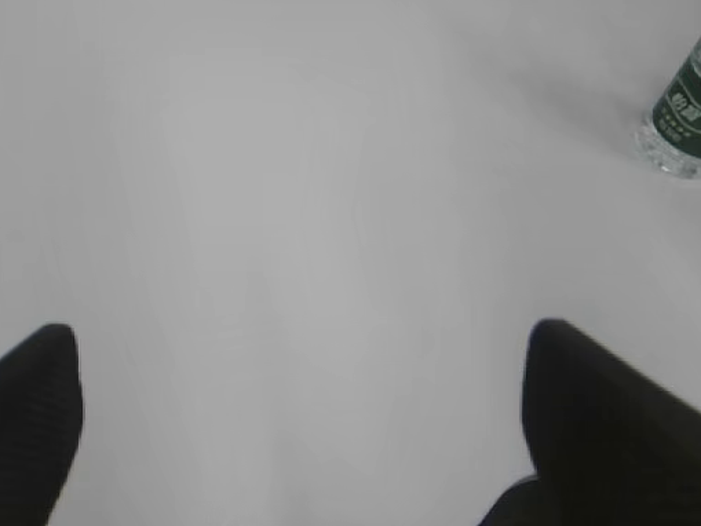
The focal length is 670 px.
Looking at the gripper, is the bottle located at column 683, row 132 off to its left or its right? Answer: right
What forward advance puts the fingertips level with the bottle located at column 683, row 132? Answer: 28.6 centimetres
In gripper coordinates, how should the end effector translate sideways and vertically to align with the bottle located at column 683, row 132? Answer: right: 22.7 centimetres, down: 4.4 centimetres
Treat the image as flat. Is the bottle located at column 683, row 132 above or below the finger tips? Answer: above
